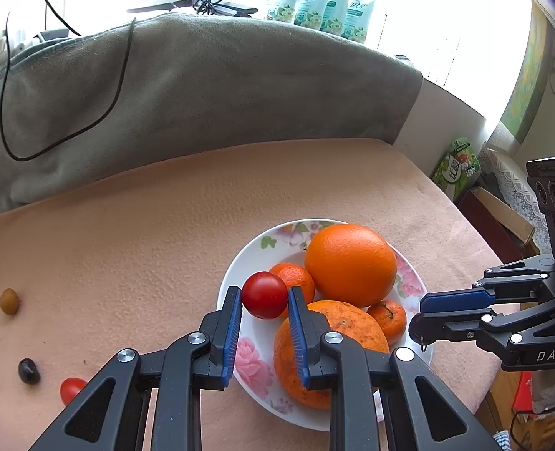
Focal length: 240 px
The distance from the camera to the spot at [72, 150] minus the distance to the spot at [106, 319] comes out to 3.4 centimeters.
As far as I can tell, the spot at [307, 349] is 7.4 centimeters from the camera.
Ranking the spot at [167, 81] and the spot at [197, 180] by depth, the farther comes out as the spot at [197, 180].
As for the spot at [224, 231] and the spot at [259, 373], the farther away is the spot at [224, 231].
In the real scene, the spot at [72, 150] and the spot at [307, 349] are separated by 29.3 centimeters, point to point.
